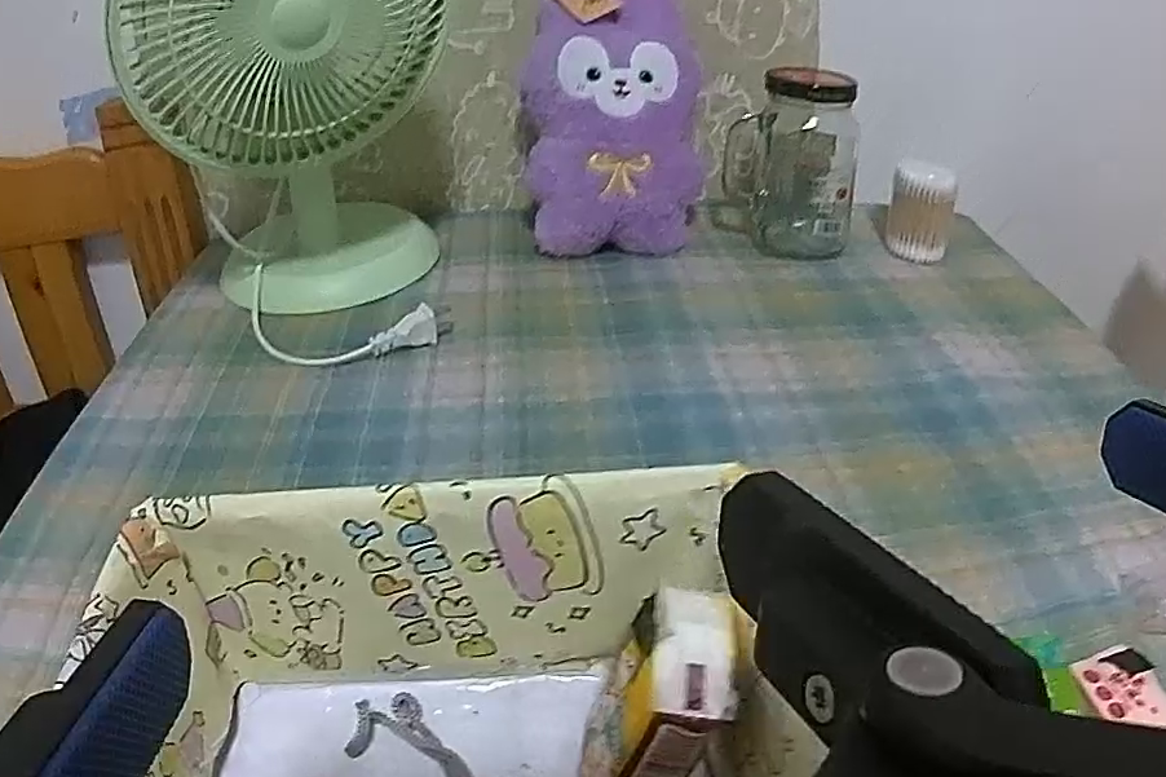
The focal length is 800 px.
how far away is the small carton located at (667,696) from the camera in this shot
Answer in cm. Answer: 18.6
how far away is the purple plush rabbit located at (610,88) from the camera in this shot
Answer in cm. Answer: 55.3
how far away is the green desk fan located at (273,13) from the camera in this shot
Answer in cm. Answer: 39.8
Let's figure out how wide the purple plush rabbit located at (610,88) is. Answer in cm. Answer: 12.5
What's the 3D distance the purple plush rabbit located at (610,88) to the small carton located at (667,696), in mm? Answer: 472
